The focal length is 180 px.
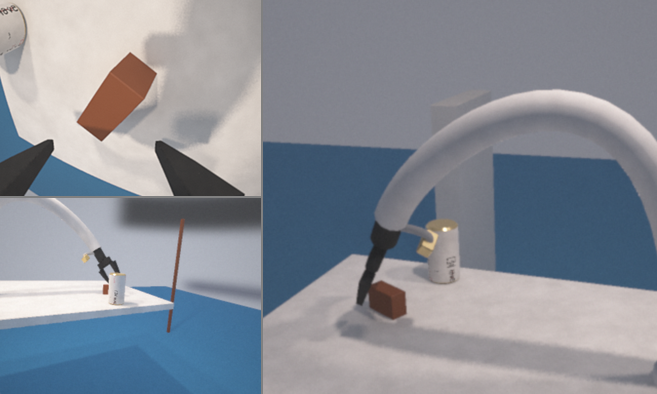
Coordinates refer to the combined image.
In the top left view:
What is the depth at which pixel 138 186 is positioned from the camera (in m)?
0.292

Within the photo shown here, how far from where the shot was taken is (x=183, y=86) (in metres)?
0.171

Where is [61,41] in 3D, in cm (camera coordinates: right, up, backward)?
(-7.5, 6.4, -18.8)

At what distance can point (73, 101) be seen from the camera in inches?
9.15

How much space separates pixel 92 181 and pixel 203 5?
233.0 centimetres

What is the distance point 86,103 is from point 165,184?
17.6 centimetres

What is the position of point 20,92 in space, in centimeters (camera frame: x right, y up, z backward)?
(-18.3, 1.0, -26.7)

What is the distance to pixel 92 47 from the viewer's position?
0.181m

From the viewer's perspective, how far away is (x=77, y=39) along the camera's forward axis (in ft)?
0.591

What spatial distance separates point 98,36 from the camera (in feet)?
0.564

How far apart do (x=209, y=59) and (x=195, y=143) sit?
102 mm

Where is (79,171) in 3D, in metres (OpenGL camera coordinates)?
(-0.615, -0.907, -2.064)

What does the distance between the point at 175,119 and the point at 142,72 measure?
0.069 meters

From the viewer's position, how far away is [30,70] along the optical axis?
0.754 feet

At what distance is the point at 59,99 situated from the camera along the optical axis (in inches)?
9.46

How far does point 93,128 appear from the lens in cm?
17.2
